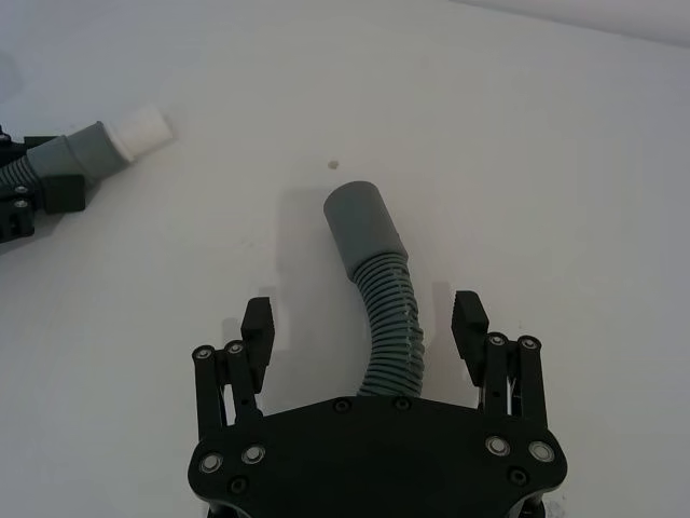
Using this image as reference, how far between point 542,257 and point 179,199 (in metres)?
0.174

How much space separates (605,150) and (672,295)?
0.077 meters

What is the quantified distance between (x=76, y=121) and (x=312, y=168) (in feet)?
0.463

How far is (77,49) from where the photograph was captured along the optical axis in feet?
0.867

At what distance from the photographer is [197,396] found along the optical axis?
0.455ft

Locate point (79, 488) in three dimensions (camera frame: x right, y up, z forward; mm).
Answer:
(-102, -87, 159)

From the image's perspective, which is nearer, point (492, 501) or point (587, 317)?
point (492, 501)

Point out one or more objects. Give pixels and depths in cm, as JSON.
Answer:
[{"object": "white sleeve", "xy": [147, 126], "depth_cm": 21.8}]

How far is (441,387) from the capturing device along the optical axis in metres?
0.168

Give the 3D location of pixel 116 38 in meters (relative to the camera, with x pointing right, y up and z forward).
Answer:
(-0.146, 0.140, 0.266)

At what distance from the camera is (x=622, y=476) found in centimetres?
15.4

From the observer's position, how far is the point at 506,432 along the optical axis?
0.110m

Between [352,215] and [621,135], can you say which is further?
[621,135]

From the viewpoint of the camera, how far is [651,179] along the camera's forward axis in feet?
0.668

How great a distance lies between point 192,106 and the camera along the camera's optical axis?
0.235m

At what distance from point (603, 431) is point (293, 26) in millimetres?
264

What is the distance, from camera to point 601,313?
7.02 inches
